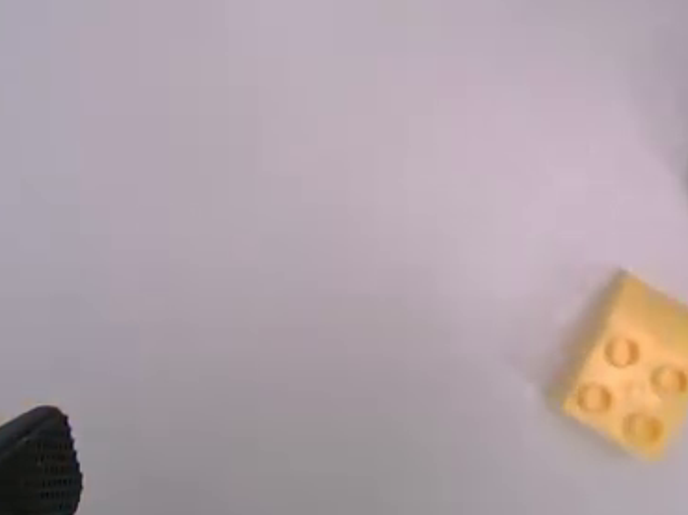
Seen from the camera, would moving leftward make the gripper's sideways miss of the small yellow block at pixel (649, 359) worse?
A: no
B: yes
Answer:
B
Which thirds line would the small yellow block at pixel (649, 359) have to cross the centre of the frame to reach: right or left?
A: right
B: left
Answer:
B
